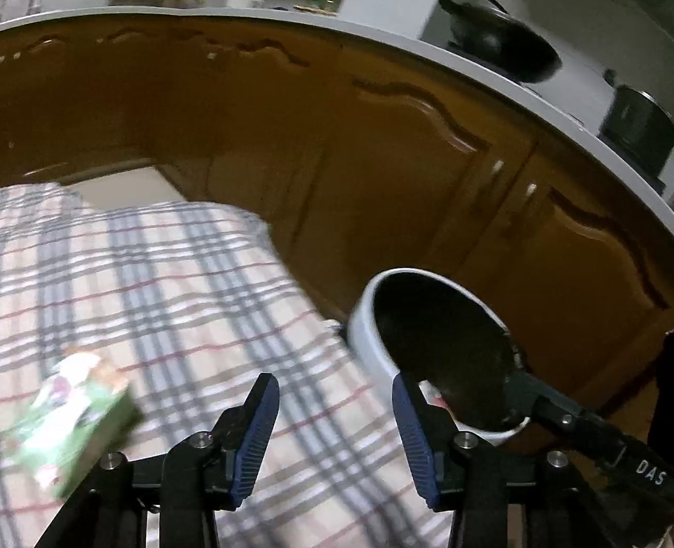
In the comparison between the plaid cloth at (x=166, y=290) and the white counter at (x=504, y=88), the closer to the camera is the plaid cloth.
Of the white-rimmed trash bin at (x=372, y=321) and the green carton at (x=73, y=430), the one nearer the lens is the green carton.
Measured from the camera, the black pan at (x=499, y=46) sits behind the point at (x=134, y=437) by 0.417m.
